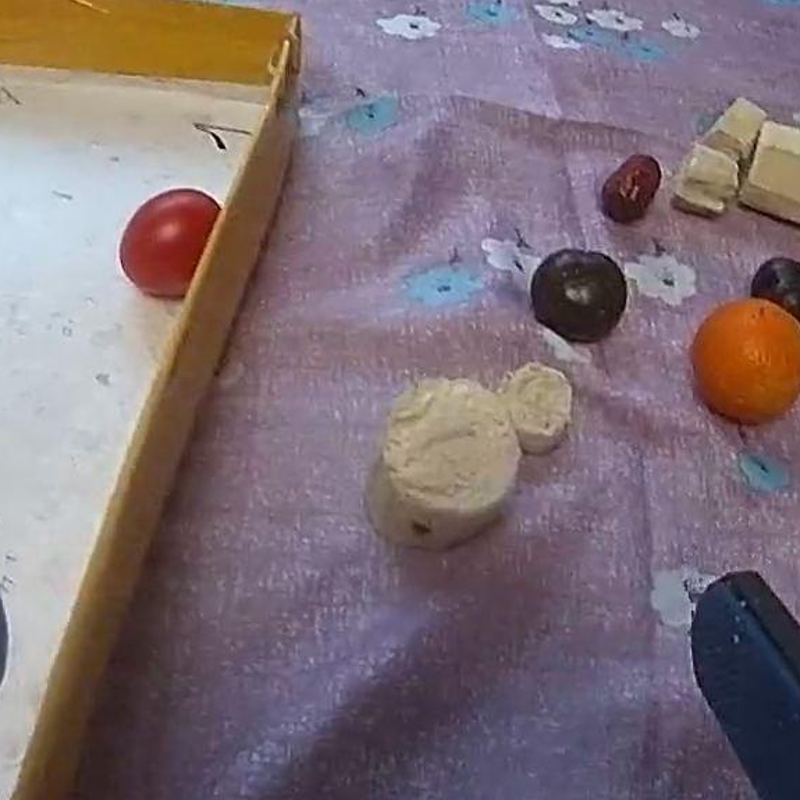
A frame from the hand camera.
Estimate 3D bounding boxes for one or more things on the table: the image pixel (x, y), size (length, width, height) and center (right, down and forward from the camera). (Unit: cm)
white cylindrical food piece: [447, 465]; [3.4, 3.1, 2.4]; [1.1, 1.7, 20.1] cm
dark purple round fruit: [579, 295]; [2.5, 1.9, 1.8]; [5.1, -2.8, 24.1] cm

